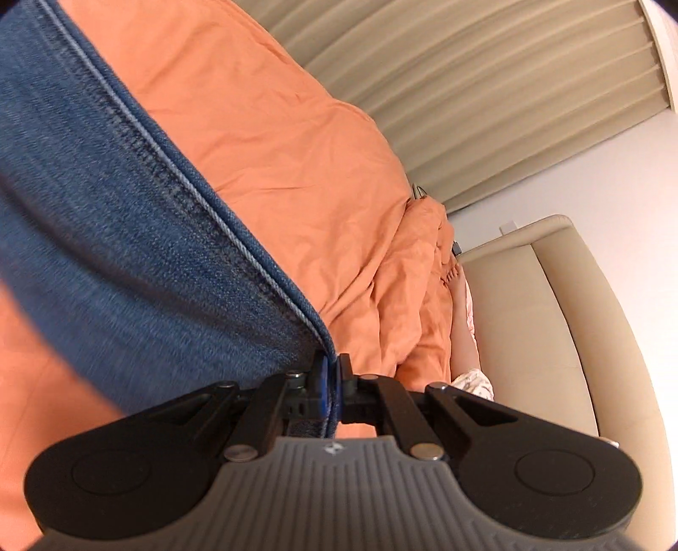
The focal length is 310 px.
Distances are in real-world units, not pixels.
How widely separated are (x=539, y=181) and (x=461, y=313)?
42.45 inches

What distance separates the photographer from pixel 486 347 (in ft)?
3.016

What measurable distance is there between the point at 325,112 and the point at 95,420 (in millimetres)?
635

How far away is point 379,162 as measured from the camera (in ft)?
2.136

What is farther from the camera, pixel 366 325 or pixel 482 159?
pixel 482 159

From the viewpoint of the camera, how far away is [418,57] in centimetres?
109.9

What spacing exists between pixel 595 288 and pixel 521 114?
916mm

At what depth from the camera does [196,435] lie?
0.197 feet

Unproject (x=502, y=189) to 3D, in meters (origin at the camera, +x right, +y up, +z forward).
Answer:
(0.869, 0.546, 1.514)

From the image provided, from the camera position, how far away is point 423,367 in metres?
0.447

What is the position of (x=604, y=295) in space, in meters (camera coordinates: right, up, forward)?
(0.861, -0.015, 0.782)

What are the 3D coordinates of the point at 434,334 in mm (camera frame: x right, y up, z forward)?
(170, -79, 564)

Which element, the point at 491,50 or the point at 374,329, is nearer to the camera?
the point at 374,329

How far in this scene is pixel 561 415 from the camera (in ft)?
2.163

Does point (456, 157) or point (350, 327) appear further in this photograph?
point (456, 157)

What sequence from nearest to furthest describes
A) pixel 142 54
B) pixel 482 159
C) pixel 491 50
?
pixel 142 54 < pixel 491 50 < pixel 482 159

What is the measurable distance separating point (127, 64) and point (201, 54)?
0.168 metres

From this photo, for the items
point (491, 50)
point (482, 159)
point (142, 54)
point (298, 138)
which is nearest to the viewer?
point (142, 54)

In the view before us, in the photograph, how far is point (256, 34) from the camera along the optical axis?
1.881 feet

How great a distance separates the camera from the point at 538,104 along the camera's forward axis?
1114mm

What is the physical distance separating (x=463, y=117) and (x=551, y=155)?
0.519 meters

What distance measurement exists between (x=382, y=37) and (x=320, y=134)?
983mm

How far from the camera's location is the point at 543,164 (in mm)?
1327
